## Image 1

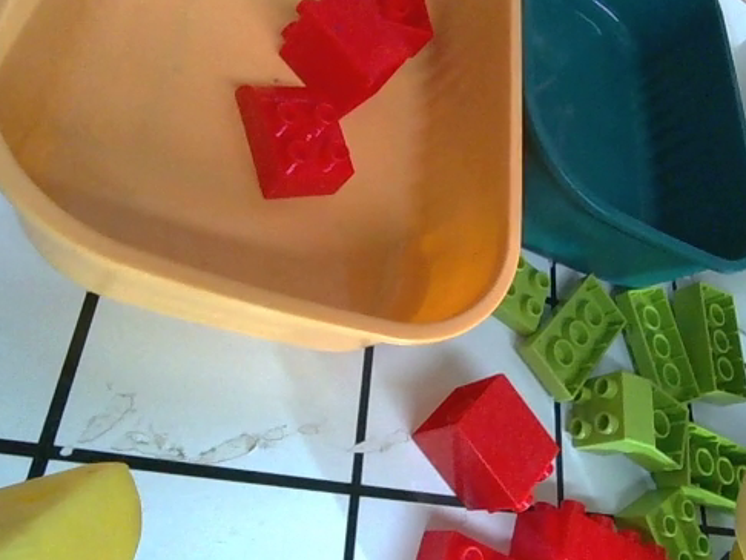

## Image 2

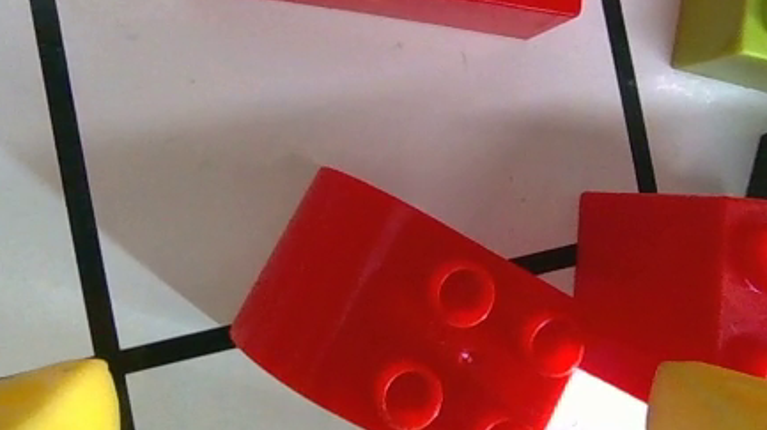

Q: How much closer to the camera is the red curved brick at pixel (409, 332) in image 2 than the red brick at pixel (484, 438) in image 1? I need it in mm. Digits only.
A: 123
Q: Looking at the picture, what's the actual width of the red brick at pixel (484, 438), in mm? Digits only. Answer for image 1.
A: 43
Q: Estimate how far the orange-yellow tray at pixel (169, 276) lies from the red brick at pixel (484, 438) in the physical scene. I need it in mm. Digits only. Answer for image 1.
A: 125
